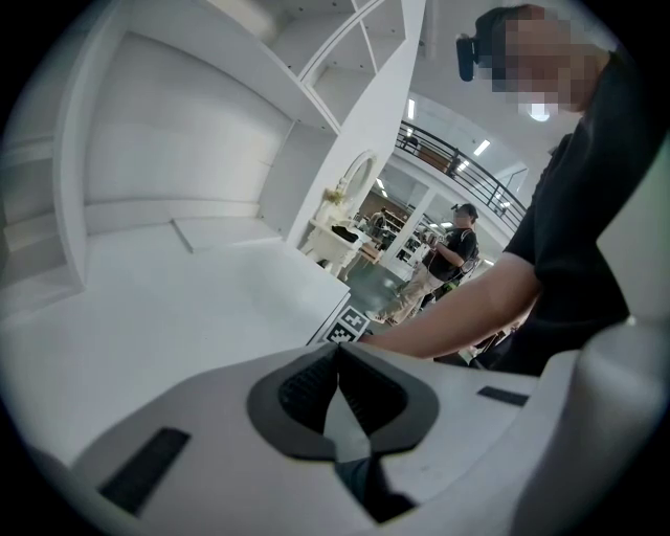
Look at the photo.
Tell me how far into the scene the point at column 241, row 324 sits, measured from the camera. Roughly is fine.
30 cm
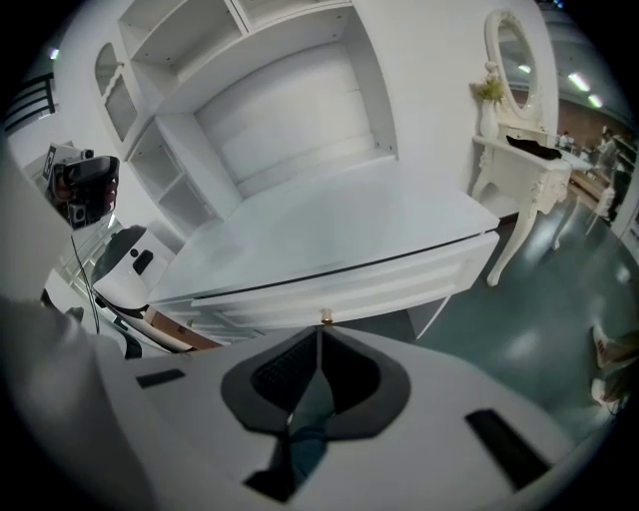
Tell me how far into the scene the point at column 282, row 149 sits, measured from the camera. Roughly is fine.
58 cm
